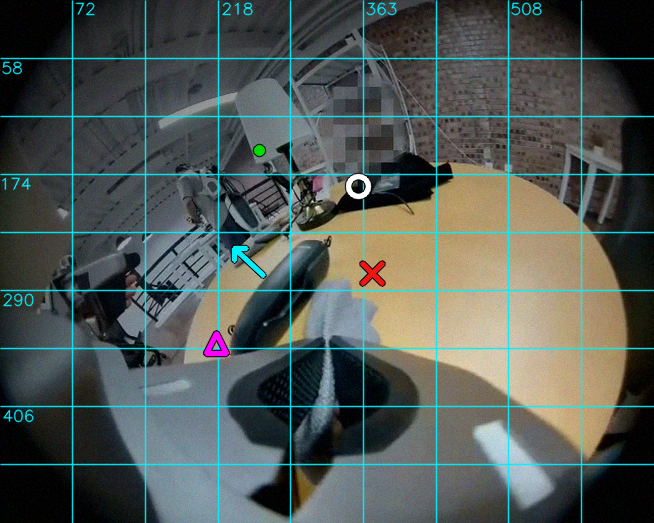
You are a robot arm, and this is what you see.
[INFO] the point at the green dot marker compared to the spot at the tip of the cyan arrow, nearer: the point at the green dot marker
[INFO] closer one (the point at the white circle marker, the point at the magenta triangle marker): the point at the magenta triangle marker
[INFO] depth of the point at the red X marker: 22 cm
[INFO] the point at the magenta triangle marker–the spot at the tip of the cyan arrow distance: 134 cm
